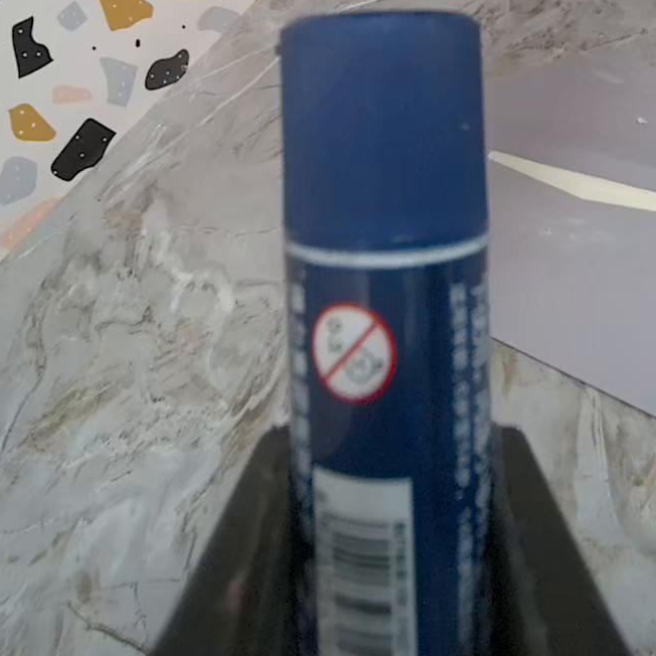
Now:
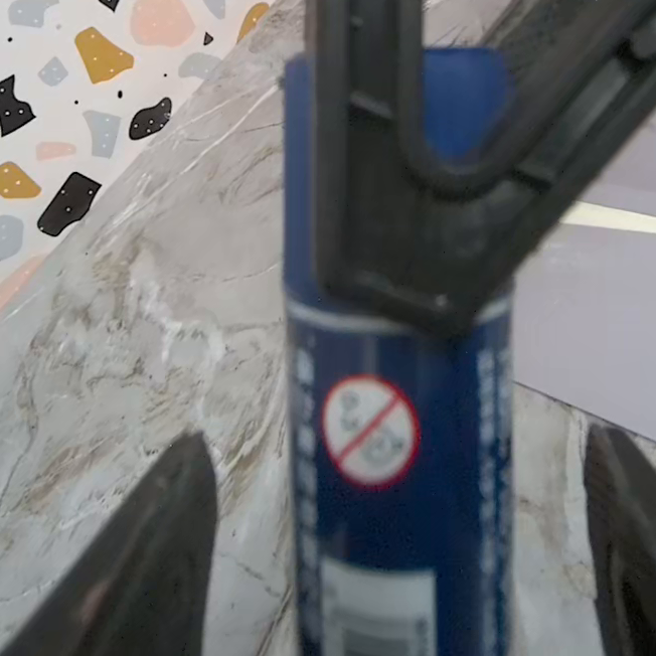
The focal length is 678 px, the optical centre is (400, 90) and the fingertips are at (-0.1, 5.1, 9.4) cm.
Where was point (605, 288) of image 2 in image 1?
[627, 268]
